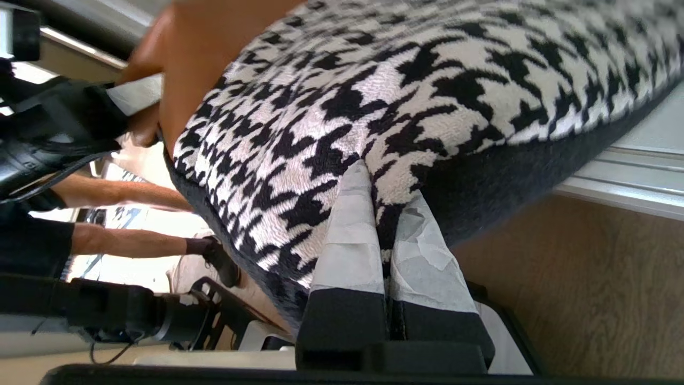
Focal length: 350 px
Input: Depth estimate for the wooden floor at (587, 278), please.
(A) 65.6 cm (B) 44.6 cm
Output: A
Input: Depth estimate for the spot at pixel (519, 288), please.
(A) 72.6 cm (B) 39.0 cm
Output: A
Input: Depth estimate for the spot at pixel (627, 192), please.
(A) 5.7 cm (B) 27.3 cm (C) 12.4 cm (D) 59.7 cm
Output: D
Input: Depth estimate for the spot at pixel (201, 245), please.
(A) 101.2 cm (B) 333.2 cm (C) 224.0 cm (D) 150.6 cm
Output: D
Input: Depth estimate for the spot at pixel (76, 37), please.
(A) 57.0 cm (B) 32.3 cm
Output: A
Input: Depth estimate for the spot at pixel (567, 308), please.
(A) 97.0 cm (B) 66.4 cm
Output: B
